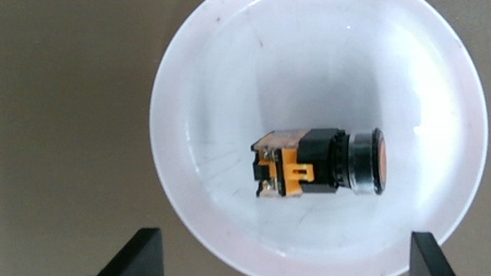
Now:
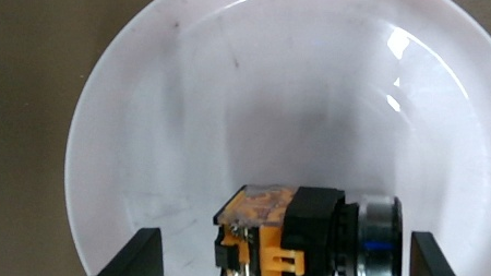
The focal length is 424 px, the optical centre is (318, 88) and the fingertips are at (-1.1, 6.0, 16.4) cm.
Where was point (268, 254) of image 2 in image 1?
[289, 168]
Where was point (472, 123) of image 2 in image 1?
[434, 75]
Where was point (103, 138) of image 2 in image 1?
[173, 103]
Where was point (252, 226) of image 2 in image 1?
[277, 148]
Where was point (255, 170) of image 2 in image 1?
[280, 119]
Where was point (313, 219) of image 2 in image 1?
[318, 142]
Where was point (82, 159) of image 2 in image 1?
[160, 119]
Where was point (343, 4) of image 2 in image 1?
out of view
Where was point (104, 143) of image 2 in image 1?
[174, 107]
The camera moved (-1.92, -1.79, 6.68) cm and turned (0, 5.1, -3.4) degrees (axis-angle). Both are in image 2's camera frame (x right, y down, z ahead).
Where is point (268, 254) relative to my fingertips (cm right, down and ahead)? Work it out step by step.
Match in image 1: (289, 168)
Lens distortion: small
With the camera's turn undone = (289, 168) rotated by (0, -5.1, 3.4) degrees = (246, 166)
Disparity in y = 166 - 254 = -88 px
Pixels from centre = 166 - 88 = 78 px
Depth = (focal length × move down - pixels from centre × move ahead) / disparity = (424 × (-1.79) - 78 × 6.68) / (-88) = (-758.96 - 521.04) / (-88) = -1280 / (-88) = 14.5 cm
Right of the camera = (x - centre x) × depth / focal length = (268 - 318) × 14.5 / 424 = -1.7 cm
Down from the camera = (y - centre y) × depth / focal length = (254 - 88) × 14.5 / 424 = 5.7 cm
Offset = (right, down, depth) - fingertips = (-1.7, 5.7, 14.5) - (-1.1, 6.0, 16.4) = (-0.6, -0.3, -1.9) cm
Would the fingertips close on that exact spot? yes
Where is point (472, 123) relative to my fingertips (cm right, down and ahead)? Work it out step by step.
Match in image 1: (434, 75)
Lens distortion: small
With the camera's turn undone = (434, 75) rotated by (0, -5.1, 3.4) degrees = (395, 81)
Disparity in x = 395 - 472 = -77 px
Pixels from centre = 395 - 318 = 77 px
Depth = (focal length × move right - pixels from centre × move ahead) / disparity = (424 × (-1.92) - 77 × 6.68) / (-77) = (-814.08 - 514.36) / (-77) = -1328.44 / (-77) = 17.3 cm
Right of the camera = (x - centre x) × depth / focal length = (472 - 318) × 17.3 / 424 = 6.3 cm
Down from the camera = (y - centre y) × depth / focal length = (123 - 88) × 17.3 / 424 = 1.4 cm
Offset = (right, down, depth) - fingertips = (6.3, 1.4, 17.3) - (-1.1, 6.0, 16.4) = (7.4, -4.6, 0.9) cm
Would the fingertips close on that exact spot? no
